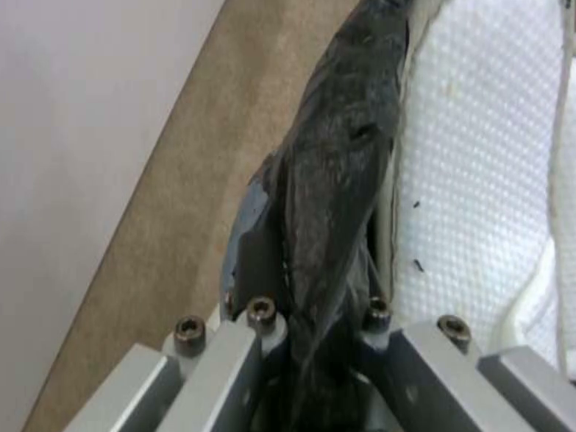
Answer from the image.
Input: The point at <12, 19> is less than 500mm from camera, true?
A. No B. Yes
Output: B
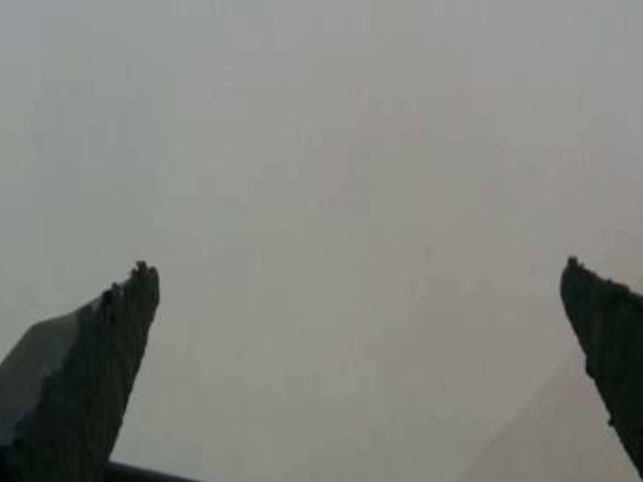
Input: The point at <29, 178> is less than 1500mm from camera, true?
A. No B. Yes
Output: B
